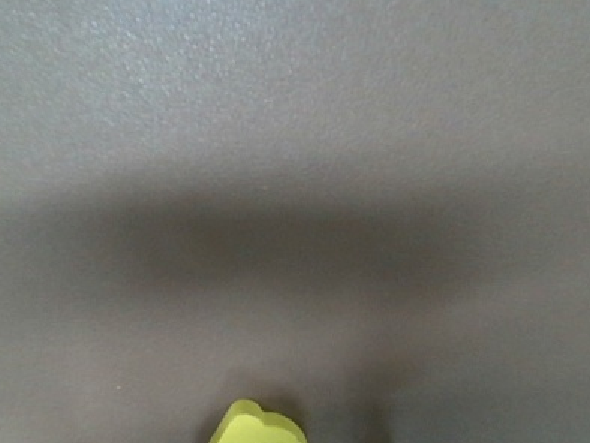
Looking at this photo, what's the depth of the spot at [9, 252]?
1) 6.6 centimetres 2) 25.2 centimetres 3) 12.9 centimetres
3
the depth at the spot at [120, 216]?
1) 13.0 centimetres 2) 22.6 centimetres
1
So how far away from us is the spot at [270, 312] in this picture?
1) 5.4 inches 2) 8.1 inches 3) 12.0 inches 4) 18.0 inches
1
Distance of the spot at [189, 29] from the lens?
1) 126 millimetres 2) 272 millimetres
1
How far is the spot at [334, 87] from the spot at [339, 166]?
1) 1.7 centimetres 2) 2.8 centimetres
1
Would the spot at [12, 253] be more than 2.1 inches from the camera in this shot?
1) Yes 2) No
1
